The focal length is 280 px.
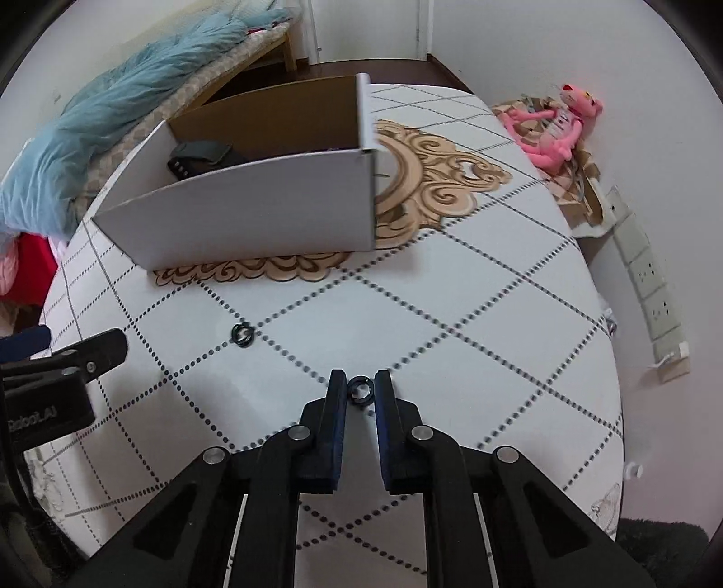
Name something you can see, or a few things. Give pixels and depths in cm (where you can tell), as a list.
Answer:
- open cardboard box (253, 217): 13.3 cm
- white diamond-patterned tablecloth (475, 317): 14.2 cm
- wall sockets (651, 281)
- pink plush toy (556, 131): 44.9 cm
- small dark ring (360, 390)

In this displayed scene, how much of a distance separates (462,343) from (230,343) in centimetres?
12.5

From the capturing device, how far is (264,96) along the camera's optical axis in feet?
0.526

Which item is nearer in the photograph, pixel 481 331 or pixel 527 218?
pixel 481 331

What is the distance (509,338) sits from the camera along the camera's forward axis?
13.5 cm

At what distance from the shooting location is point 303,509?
10.5 cm

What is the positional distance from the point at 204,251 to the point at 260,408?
10.3cm

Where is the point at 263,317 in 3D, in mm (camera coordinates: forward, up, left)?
(149, -6, 53)

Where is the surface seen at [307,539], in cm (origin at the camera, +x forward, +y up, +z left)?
(9.7, -11.0, 2.5)

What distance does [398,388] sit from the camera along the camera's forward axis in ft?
0.423

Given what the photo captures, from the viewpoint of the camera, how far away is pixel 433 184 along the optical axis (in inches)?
7.41

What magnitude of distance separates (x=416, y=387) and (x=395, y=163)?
0.170 metres

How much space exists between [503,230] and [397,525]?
0.609ft

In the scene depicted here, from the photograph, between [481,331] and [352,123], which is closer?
[481,331]

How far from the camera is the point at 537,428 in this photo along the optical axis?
0.113 m

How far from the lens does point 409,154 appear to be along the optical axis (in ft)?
0.680

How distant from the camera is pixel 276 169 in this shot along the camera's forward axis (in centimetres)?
10.6

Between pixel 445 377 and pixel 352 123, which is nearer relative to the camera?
pixel 445 377
